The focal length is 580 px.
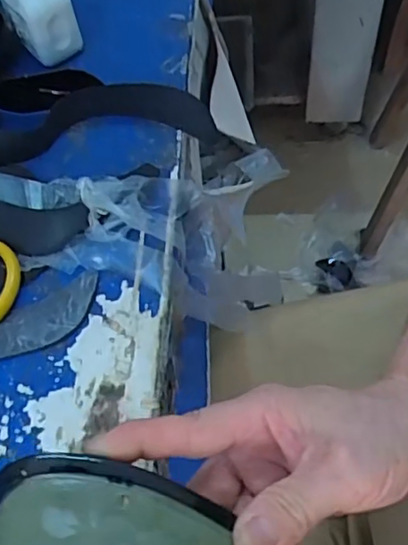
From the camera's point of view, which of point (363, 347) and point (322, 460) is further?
point (363, 347)

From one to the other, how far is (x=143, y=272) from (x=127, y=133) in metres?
0.134

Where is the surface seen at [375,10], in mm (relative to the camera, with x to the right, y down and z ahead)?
(314, -481, 1085)

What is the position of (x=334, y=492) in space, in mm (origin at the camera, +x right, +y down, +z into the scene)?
(51, 86, 231)

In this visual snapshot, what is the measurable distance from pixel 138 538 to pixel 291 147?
46.92 inches

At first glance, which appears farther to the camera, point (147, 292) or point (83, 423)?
point (147, 292)

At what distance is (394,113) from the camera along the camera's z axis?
1.167 metres

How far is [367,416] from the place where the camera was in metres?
0.249

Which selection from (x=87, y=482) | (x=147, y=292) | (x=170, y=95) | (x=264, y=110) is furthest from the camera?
(x=264, y=110)

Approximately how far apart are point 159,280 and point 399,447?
0.660 ft

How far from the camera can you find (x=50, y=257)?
1.335ft

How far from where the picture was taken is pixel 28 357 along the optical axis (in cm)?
37.4

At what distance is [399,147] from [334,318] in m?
0.874

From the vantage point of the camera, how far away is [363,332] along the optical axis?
1.567 ft

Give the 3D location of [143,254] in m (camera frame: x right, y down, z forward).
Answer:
(-0.042, -0.013, 0.401)

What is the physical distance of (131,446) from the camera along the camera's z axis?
23.7 cm

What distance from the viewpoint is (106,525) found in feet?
0.716

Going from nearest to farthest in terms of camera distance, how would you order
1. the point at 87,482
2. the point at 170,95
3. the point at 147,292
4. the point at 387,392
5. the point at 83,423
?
the point at 87,482 < the point at 387,392 < the point at 83,423 < the point at 147,292 < the point at 170,95

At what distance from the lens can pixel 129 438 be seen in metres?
0.238

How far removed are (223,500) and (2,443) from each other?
0.157 m

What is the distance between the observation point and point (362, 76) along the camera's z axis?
1.201 m

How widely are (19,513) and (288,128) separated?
1.203 m

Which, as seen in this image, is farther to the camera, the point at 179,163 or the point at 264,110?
the point at 264,110
